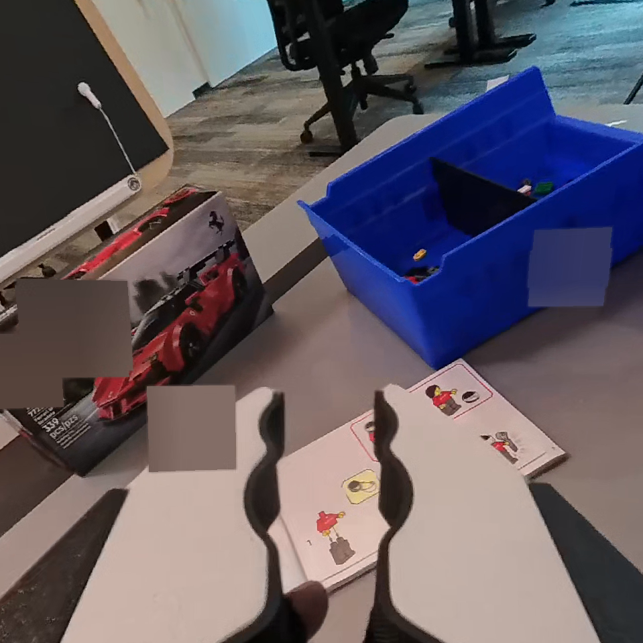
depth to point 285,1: 2.8m.
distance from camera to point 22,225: 0.5m.
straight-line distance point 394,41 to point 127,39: 2.1m.
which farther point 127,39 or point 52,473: Point 127,39.
